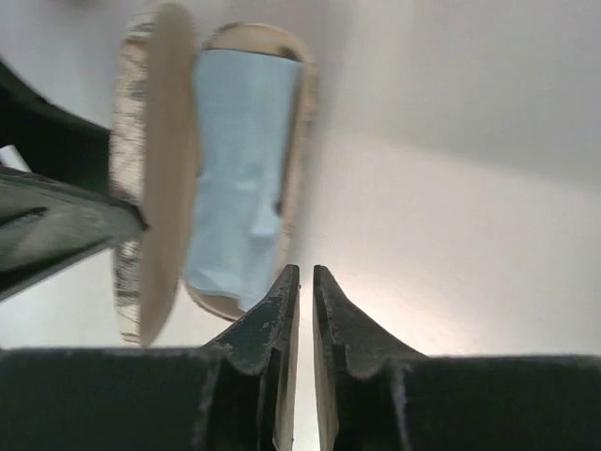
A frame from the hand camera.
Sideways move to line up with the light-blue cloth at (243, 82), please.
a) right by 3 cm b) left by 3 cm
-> b)
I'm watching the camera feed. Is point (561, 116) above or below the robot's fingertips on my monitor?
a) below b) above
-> b)
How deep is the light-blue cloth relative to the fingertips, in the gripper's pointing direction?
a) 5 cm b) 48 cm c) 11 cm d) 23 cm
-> c)
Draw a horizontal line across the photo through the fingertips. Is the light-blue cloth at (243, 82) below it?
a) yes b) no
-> b)
